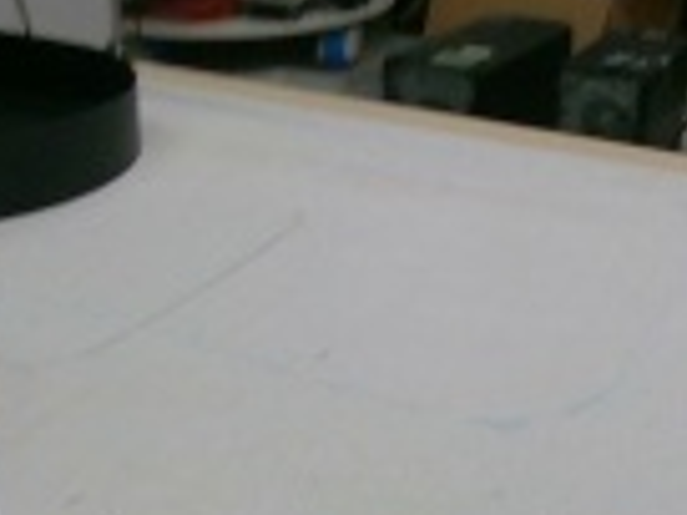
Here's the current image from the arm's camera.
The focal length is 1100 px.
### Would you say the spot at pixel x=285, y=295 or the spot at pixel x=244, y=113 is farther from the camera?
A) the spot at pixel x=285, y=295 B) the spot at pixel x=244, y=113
B)

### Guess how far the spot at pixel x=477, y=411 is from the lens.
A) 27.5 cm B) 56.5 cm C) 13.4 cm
A)

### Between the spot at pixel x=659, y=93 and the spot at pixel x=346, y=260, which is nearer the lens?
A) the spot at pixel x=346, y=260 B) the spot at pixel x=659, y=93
A)

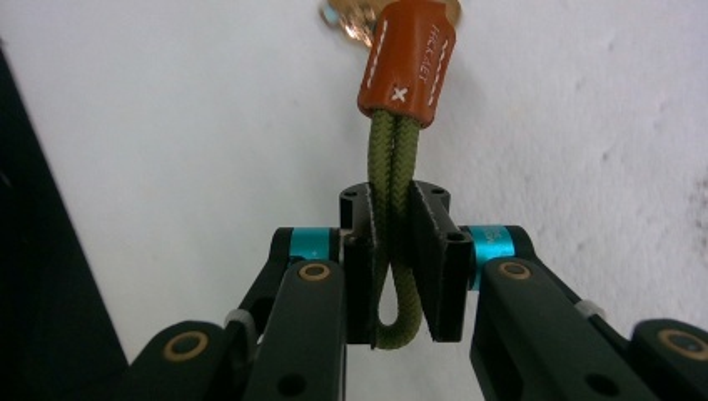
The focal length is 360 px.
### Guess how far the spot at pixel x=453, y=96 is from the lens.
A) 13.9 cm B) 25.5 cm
A)

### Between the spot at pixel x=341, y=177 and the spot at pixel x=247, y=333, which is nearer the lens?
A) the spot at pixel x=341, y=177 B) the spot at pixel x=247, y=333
B)

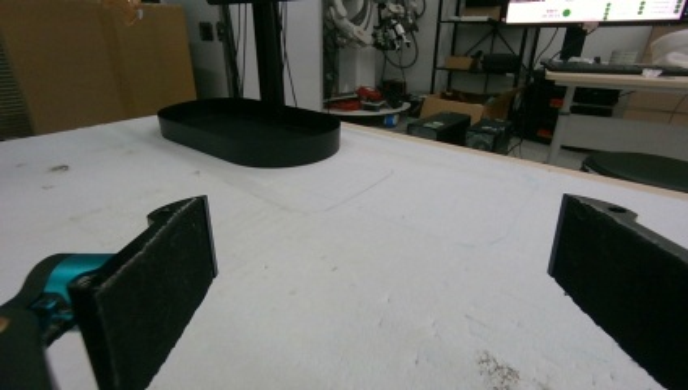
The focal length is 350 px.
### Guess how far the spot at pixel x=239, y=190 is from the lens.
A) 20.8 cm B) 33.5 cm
B)

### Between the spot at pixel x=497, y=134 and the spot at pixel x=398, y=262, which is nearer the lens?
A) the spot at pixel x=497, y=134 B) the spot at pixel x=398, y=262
B)

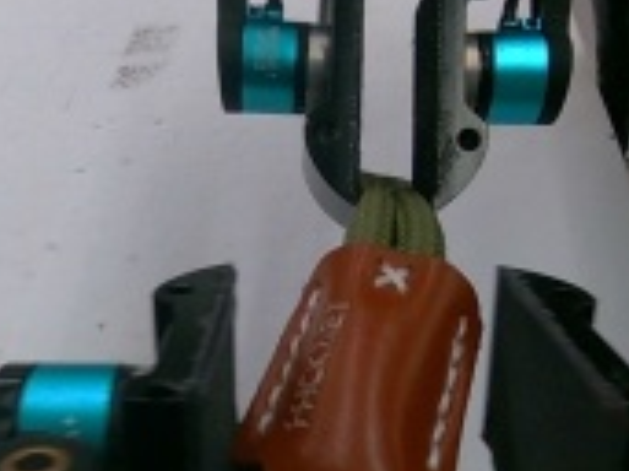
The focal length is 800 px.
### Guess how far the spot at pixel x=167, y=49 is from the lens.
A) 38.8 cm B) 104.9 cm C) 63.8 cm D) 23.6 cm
A)

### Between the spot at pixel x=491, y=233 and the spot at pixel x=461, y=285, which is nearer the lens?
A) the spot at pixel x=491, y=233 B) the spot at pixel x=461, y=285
B)

